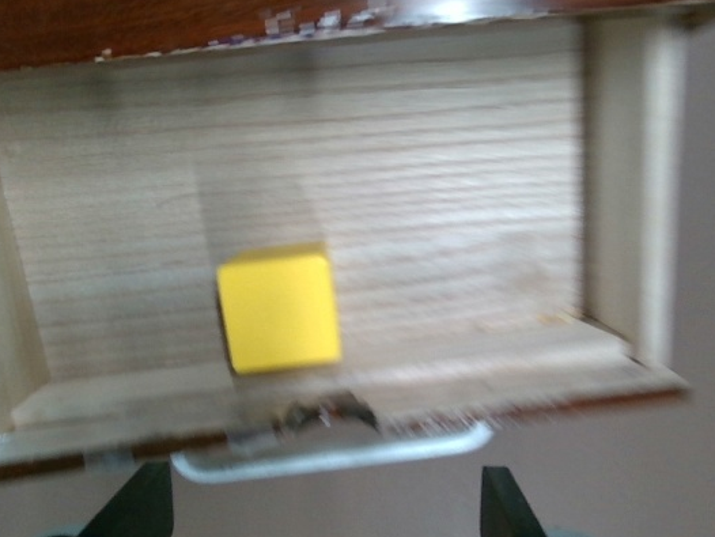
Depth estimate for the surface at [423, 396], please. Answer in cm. 24.0 cm
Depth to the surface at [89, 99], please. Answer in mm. 259 mm
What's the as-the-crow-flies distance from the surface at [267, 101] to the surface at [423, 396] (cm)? 16.2 cm
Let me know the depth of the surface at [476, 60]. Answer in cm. 26.5 cm
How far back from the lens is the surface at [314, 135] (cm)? 26.8 cm
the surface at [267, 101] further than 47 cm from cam no
